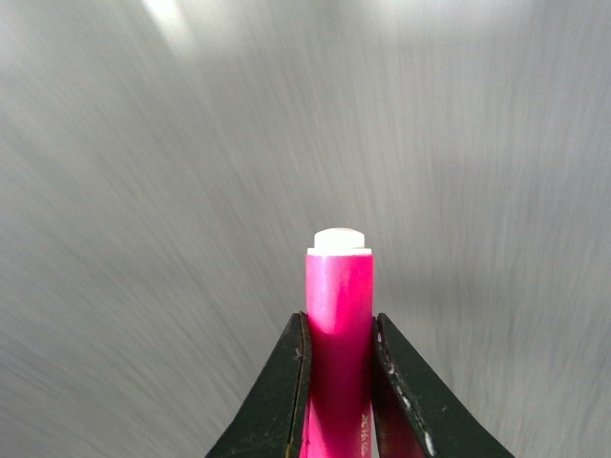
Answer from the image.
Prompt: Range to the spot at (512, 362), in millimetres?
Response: 177

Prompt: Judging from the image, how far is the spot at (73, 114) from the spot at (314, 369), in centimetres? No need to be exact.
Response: 24

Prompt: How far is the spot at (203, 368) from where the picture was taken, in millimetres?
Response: 191

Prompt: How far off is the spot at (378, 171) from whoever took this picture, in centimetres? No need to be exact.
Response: 22

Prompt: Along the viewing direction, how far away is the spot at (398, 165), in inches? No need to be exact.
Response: 9

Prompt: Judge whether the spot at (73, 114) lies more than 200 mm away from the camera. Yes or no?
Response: Yes.

